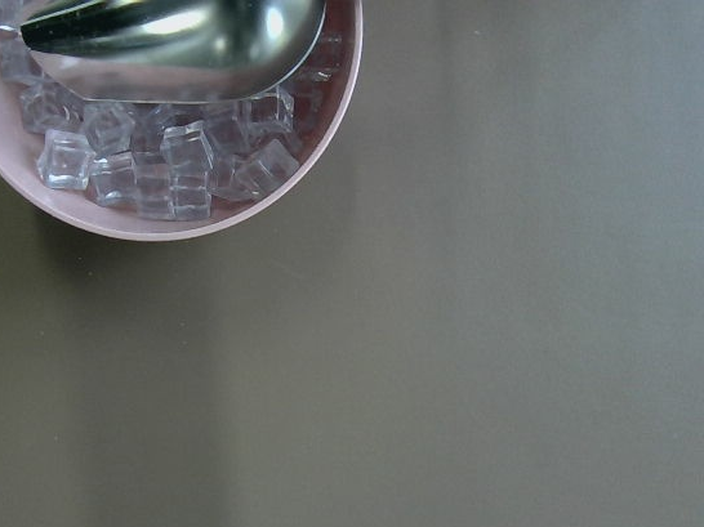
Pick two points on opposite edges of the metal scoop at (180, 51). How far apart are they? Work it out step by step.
Real size: about 13.9 cm
Endpoints: (32, 51), (308, 51)
Size in pixels = 308 - 32 = 276 px
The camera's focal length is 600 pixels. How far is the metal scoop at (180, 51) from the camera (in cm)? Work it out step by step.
Distance = focal length * real size / size in pixels = 600 * 13.9 / 276 = 30.2 cm
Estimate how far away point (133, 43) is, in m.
0.287
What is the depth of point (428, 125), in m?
0.379
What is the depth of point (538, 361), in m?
0.383
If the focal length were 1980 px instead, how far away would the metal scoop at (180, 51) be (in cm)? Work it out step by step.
Distance = focal length * real size / size in pixels = 1980 * 13.9 / 276 = 99.7 cm
